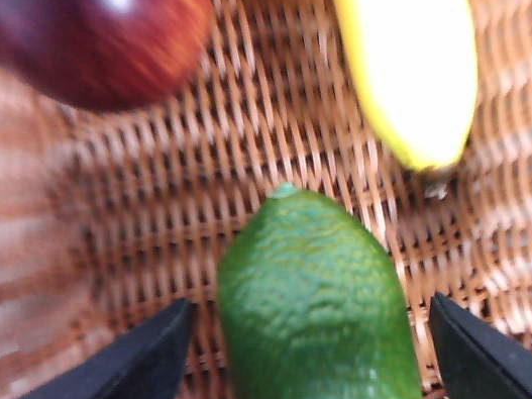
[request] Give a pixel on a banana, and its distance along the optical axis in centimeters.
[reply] (406, 46), 13.2 cm
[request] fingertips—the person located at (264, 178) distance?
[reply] I don't see any person in this image.
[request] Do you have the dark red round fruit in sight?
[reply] Yes
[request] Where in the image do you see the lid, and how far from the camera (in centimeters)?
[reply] This photo doesn't show any lid.
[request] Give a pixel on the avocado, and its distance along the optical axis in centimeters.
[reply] (315, 330), 10.3 cm
